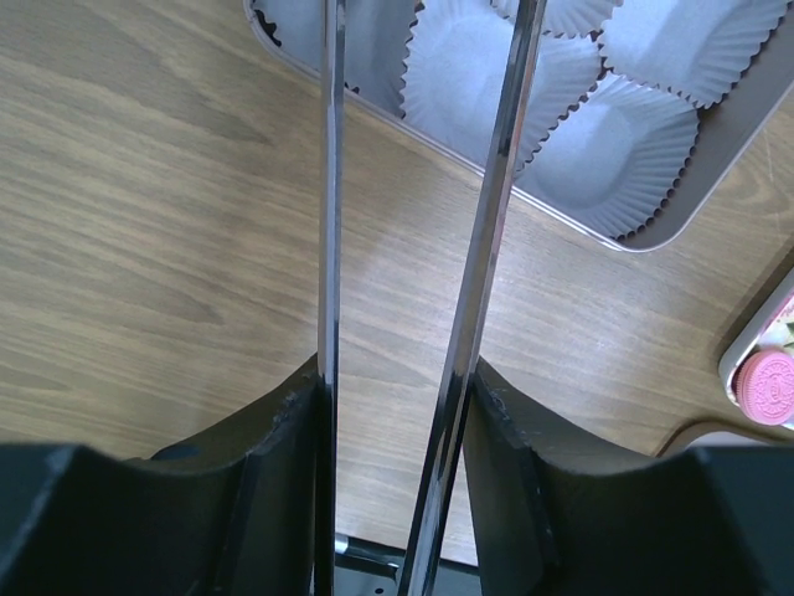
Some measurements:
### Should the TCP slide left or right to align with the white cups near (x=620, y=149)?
right

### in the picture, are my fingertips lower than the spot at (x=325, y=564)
no

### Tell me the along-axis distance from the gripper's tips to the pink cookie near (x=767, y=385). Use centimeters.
6.1 centimeters

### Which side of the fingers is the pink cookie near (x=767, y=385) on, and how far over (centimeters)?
right by 22.0 centimeters

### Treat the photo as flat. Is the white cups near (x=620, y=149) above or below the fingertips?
above

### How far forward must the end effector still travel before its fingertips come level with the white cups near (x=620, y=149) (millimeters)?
122 millimeters

